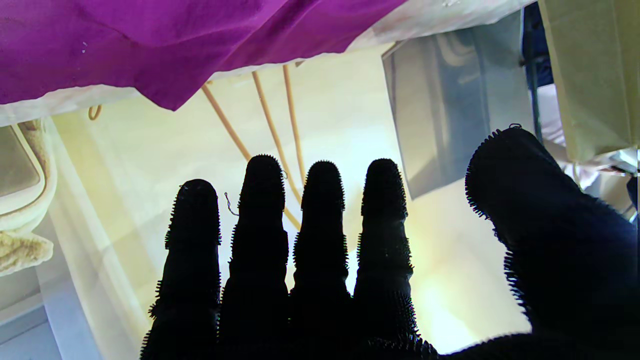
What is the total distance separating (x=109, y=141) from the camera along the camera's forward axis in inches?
17.01

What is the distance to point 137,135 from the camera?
0.449 metres

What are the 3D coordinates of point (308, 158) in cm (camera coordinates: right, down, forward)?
(-1.6, -5.3, 59.0)

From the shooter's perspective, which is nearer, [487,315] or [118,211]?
[118,211]

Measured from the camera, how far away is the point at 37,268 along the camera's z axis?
14.30 inches

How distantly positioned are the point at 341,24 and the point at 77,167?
17.62 inches

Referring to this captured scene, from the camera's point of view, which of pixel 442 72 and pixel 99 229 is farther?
pixel 442 72

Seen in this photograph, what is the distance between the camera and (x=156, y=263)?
17.05 inches

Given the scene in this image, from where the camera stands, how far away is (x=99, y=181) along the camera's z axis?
0.425 metres

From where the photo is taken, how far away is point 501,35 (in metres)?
0.791

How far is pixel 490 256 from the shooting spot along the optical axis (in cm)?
88.1

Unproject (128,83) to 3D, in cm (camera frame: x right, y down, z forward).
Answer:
(-22.0, -11.8, 31.9)

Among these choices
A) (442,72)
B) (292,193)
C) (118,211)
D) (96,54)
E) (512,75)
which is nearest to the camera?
(96,54)

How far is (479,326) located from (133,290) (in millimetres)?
962

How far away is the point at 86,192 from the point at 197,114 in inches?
8.24

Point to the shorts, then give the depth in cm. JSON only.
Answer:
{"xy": [150, 45], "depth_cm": 23.7}

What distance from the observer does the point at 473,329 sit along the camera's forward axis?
851mm

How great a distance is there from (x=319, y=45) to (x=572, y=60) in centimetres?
32.3
